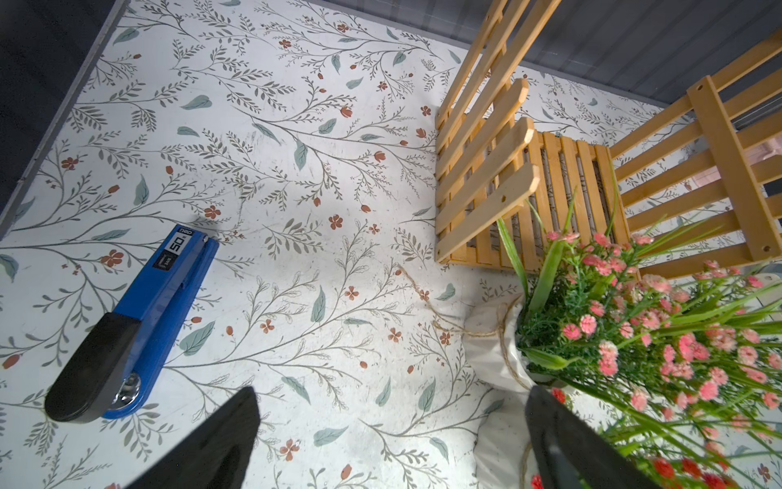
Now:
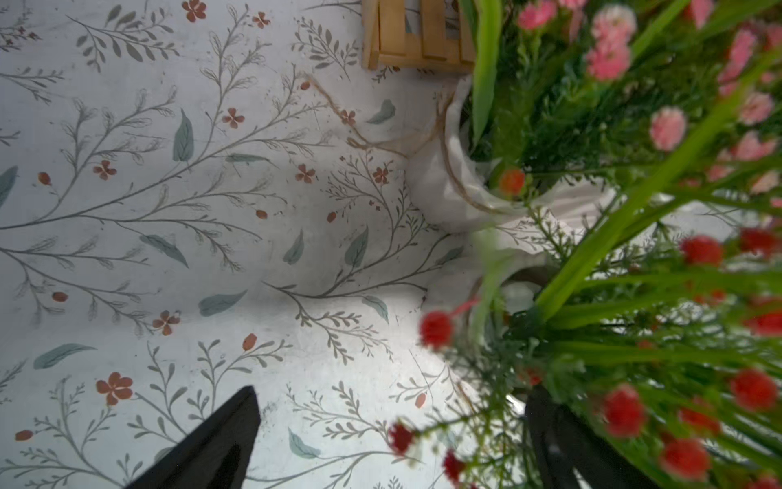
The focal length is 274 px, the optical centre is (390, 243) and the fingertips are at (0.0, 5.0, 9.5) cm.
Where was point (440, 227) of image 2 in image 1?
[487, 383]
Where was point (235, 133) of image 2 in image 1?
[352, 303]
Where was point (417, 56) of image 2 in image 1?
[473, 262]
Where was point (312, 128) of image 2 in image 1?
[400, 302]
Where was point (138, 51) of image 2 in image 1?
[300, 246]
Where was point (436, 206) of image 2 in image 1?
[490, 375]
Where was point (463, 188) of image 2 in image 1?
[516, 375]
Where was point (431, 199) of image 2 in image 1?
[488, 370]
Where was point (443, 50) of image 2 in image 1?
[490, 259]
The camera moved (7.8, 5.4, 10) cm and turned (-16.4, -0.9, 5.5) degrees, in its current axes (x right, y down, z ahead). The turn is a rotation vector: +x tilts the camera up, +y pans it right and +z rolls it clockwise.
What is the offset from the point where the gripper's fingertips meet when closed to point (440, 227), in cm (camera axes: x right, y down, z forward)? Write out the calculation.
Match in image 1: (487, 383)
Lens distortion: small, but non-square pixels can throw off triangulation
Depth ≈ 21.7 cm
Right of the camera = (x − centre x) × depth ÷ focal length = (440 − 390) × 21.7 ÷ 274 = 4.0 cm
Down from the camera = (y − centre y) × depth ÷ focal length = (227 − 243) × 21.7 ÷ 274 = -1.3 cm
From the fingertips = (right, down, depth) − fingertips = (4.0, -1.3, 21.7) − (0.0, 5.0, 9.5) = (4.0, -6.3, 12.2) cm
Between the fingers? no
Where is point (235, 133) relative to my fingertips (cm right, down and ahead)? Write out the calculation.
Match in image 1: (352, 303)
Lens distortion: small
Corrected for the turn = (352, 303) rotated by (16.4, 0.9, -5.5) degrees = (359, 227)
Disparity in x = 359 − 235 = 124 px
Pixels from centre = 359 − 390 = -31 px
Depth = (focal length × move right − pixels from centre × move ahead) ÷ disparity = (274 × 7.8 − (-31) × 10) ÷ 124 = (2137.2 − (-310)) ÷ 124 = 2447.2 ÷ 124 = 19.7 cm
Right of the camera ≈ -11.1 cm
Down from the camera ≈ -7.5 cm
From the fingertips = (right, down, depth) − fingertips = (-11.1, -7.5, 19.7) − (0.0, 5.0, 9.5) = (-11.1, -12.5, 10.2) cm
Between the fingers? no
